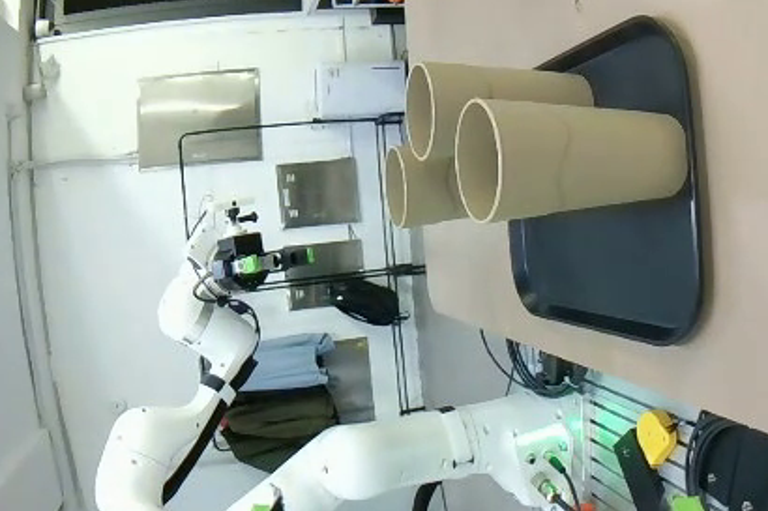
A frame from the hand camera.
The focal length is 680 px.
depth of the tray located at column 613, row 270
60.3 centimetres

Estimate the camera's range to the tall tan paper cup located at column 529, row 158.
42.3 centimetres

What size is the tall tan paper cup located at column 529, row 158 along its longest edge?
17.0 centimetres

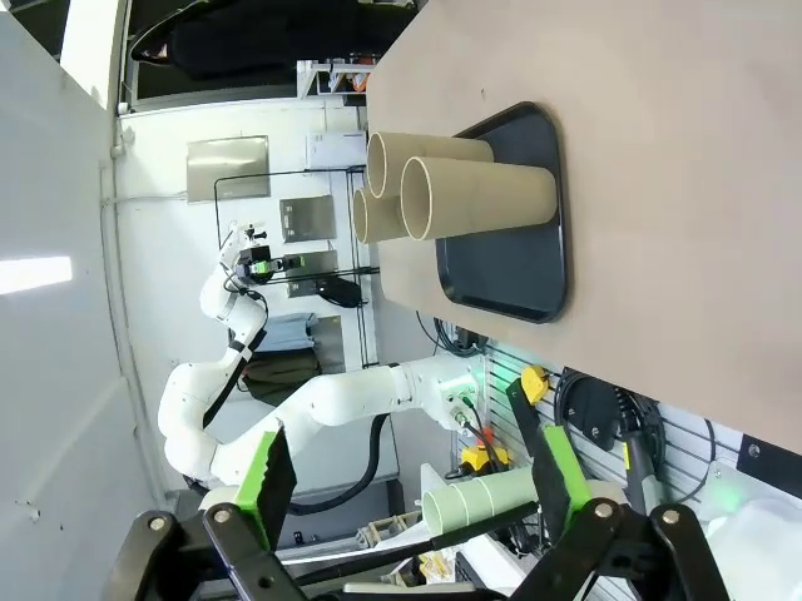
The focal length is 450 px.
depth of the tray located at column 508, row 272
59.2 centimetres

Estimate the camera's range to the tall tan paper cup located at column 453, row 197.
42.0 centimetres

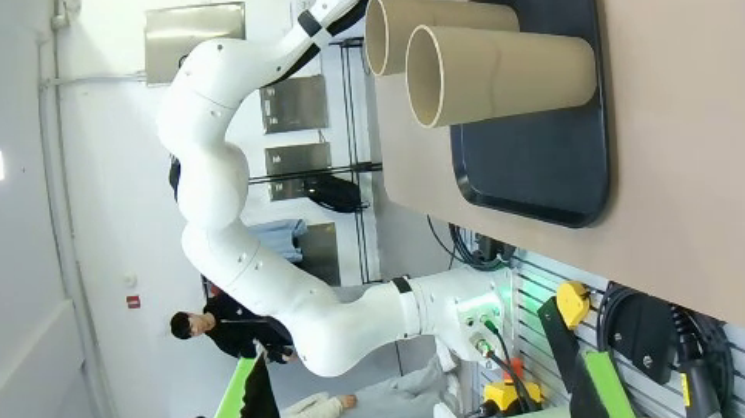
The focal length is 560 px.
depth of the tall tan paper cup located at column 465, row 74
42.4 centimetres

